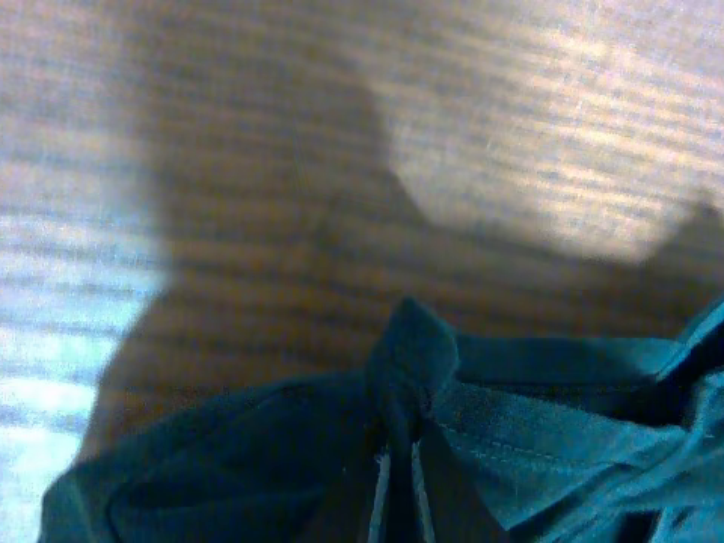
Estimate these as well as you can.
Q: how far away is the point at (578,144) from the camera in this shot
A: It's about 14.4 centimetres away.
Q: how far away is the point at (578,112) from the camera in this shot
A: It's about 14.2 centimetres away.
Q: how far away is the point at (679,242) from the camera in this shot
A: It's about 16.0 centimetres away.
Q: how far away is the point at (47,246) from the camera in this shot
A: It's about 12.3 centimetres away.
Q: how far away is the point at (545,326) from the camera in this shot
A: It's about 15.6 centimetres away.
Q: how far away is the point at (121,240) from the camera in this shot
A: It's about 12.6 centimetres away.
